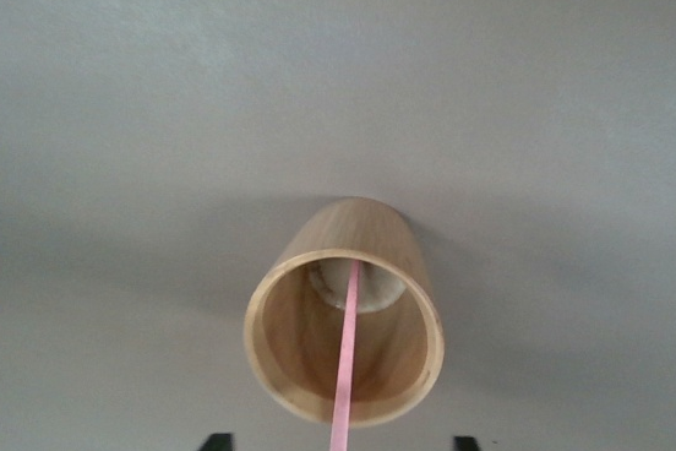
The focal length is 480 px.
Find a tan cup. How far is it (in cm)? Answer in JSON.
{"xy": [294, 314], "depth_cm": 24.3}
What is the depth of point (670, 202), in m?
0.30
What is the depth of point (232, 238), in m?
0.31
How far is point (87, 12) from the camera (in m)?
0.26
